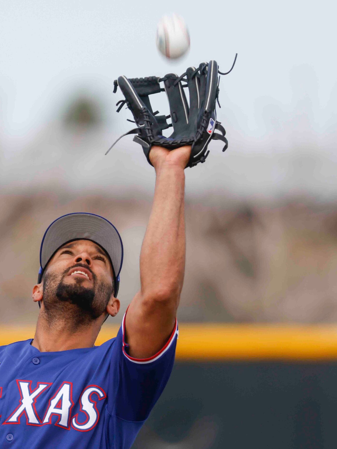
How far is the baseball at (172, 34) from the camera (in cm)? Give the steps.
Edge pixels: (172, 13), (172, 60)
True span ≈ 8.9 cm
Span in the image = 60 − 13 = 47 px
Focal length ≈ 8070 px
Depth = focal length × true span ÷ span in the image = 8070 × 8.9 ÷ 47 = 1528.1 cm
